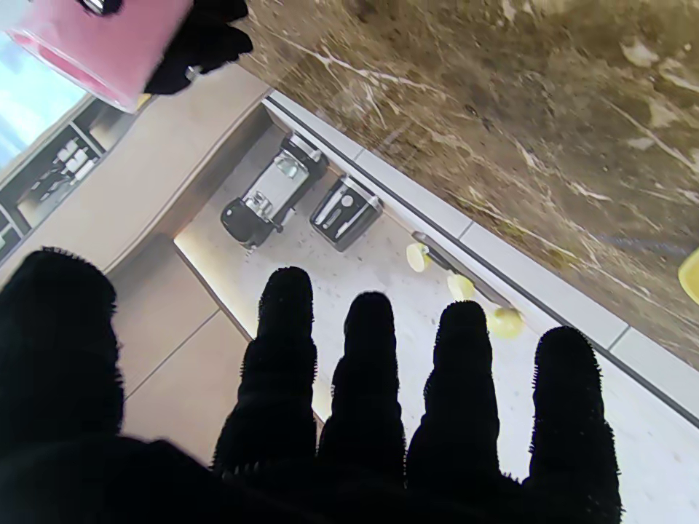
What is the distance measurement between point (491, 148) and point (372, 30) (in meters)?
0.136

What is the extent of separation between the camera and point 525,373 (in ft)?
1.703

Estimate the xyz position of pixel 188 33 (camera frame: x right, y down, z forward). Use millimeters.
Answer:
(-92, -131, 227)

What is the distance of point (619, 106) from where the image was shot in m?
0.215

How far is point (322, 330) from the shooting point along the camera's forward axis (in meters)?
0.650

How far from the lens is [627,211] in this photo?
0.925ft

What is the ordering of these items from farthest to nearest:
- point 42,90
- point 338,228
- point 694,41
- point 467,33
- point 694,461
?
point 42,90
point 338,228
point 694,461
point 467,33
point 694,41

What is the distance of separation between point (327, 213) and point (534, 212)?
1.324 ft

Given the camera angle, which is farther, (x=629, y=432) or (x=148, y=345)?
(x=148, y=345)

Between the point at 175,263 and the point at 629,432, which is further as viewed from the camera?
the point at 175,263

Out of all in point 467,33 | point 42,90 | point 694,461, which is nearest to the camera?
point 467,33

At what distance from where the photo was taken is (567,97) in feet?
0.775

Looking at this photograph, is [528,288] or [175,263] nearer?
[528,288]

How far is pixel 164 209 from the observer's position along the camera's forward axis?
30.66 inches

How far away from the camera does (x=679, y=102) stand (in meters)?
0.189

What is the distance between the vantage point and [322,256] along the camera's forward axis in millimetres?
696

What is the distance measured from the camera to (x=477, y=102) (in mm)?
302

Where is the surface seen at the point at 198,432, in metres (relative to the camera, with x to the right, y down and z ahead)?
(-0.252, 0.284, 0.651)

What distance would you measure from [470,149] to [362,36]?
136mm

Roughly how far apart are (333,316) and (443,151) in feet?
1.113

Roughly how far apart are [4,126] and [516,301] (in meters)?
3.586

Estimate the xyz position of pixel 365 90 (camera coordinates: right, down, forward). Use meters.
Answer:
(0.017, -0.179, 0.418)

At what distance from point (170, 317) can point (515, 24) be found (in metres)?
0.702
